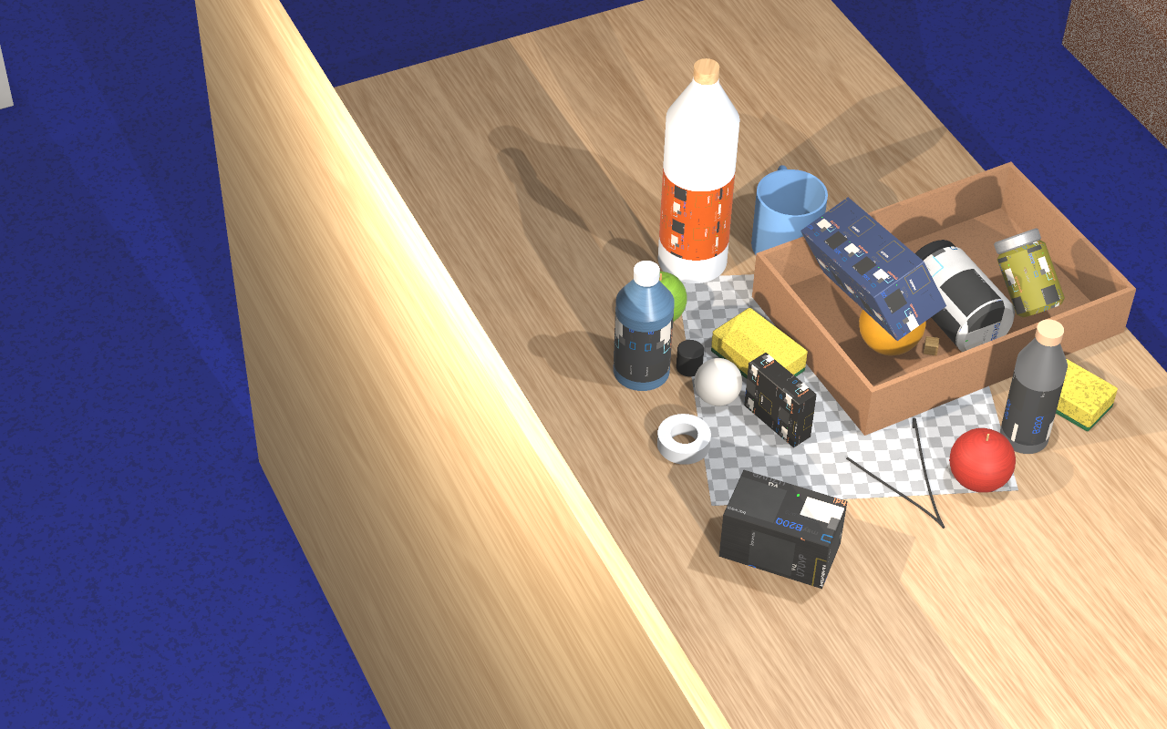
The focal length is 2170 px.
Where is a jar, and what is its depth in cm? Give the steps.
Position in the image: (965, 297)
Endpoints: (918, 250), (996, 338)
Size in the image = √((996 − 918)² + (338 − 250)²) = 118 px
Real size ≈ 14.5 cm
Depth = focal length × real size ÷ size in the image = 2170 × 14.5 ÷ 118 = 266.7 cm
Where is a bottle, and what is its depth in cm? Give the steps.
Position in the image: (643, 330)
Endpoints: (614, 324), (672, 327)
Size in the image = √((672 − 614)² + (327 − 324)²) = 58 px
Real size ≈ 6.7 cm
Depth = focal length × real size ÷ size in the image = 2170 × 6.7 ÷ 58 = 250.7 cm
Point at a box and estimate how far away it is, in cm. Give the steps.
Position in the image: (782, 528)
Endpoints: (725, 510), (839, 546)
Size in the image = √((839 − 725)² + (546 − 510)²) = 120 px
Real size ≈ 13.1 cm
Depth = focal length × real size ÷ size in the image = 2170 × 13.1 ÷ 120 = 236.9 cm
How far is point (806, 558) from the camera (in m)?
2.376
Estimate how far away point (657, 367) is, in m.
2.582
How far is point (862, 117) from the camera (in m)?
2.961
